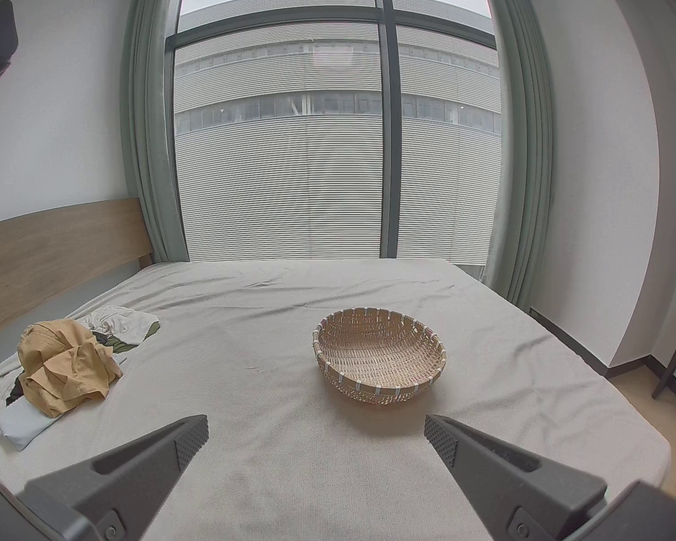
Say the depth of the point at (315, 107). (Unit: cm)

about 130.5 cm

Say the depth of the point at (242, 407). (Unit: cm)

about 36.6 cm

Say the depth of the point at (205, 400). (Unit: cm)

about 37.2 cm

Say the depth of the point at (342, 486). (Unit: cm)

about 23.6 cm

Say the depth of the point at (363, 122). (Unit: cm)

about 135.2 cm

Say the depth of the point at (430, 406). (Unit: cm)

about 36.8 cm

